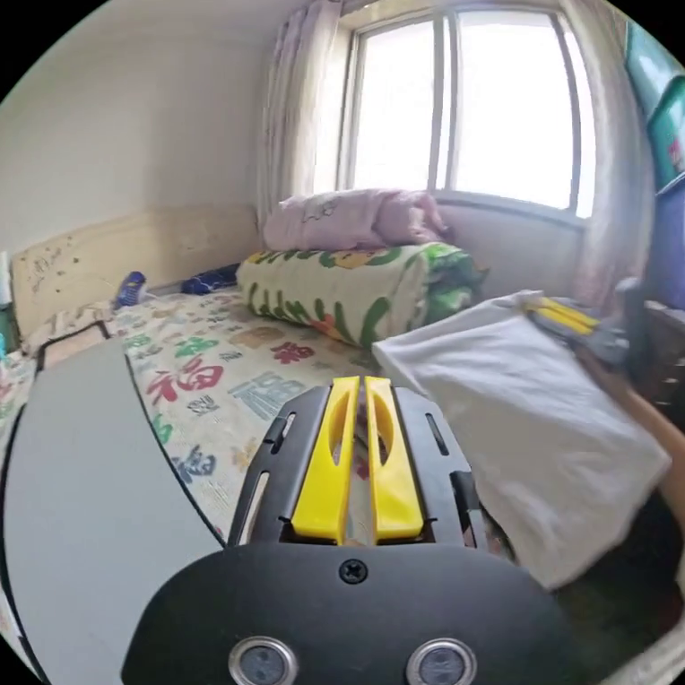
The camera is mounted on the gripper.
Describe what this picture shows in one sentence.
A black and yellow gripper points toward a bed with a patterned sheet, rolled bedding and a grey board, while a second gripper holds a white cloth near a bright window.
Between the pink blanket located at 357,218 and the surface at 310,382, what's the distance? Use centimetres. Just the number.
73.7
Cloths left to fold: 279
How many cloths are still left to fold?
There are 279 cloths left to fold.
How far is the rolled quilt located at 348,290 away from the surface at 380,184? Use centimetres. Just the number.
157.5
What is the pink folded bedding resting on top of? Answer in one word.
Quilt
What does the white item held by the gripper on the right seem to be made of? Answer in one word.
Fabric
